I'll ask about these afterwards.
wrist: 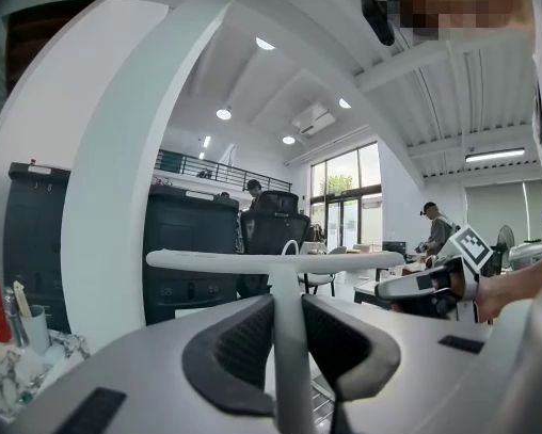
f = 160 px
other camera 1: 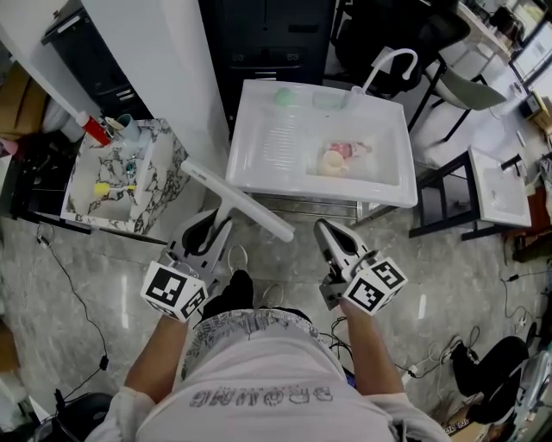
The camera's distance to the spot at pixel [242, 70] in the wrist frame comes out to 3.60 m.
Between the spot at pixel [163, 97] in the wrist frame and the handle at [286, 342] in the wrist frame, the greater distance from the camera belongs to the spot at pixel [163, 97] in the wrist frame.
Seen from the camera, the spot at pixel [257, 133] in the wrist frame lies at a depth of 6.34 m.
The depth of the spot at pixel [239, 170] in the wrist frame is 6.02 m.
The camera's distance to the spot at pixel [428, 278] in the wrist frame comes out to 0.15 m.
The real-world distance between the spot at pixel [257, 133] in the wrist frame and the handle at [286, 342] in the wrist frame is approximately 7.23 m.
